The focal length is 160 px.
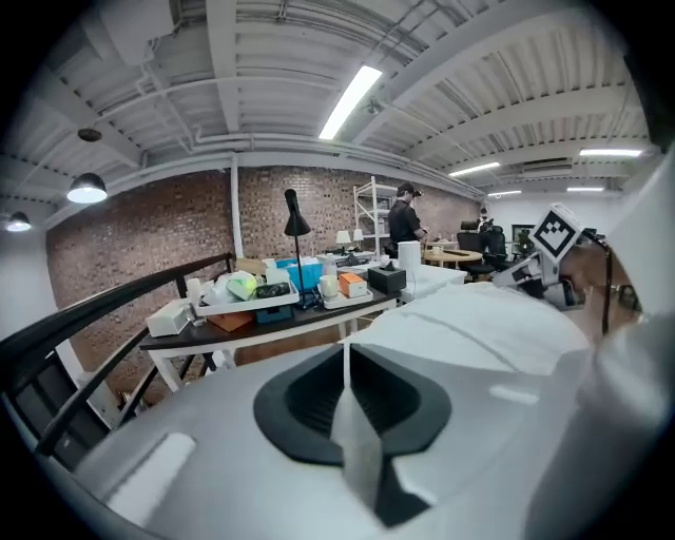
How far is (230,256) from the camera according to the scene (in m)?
2.20

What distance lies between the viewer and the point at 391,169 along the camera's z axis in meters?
3.21

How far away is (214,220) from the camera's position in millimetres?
2077

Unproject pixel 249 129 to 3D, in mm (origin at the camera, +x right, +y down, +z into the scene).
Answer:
(-1456, -2178, 1852)

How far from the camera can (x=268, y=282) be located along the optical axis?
2.042 ft

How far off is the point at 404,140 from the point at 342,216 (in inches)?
82.10

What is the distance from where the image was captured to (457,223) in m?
4.54

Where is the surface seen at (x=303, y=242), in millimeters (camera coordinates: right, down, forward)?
(-656, -421, 2685)

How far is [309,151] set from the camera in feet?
8.10

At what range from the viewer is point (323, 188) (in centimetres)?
271.2

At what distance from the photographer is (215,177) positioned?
197.3 cm

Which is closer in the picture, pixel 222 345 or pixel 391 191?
pixel 222 345

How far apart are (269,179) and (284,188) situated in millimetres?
285

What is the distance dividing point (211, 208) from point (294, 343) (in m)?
2.37

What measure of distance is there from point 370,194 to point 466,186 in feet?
11.97

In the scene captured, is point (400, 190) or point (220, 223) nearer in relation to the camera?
point (400, 190)

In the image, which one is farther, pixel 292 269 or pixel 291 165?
pixel 291 165
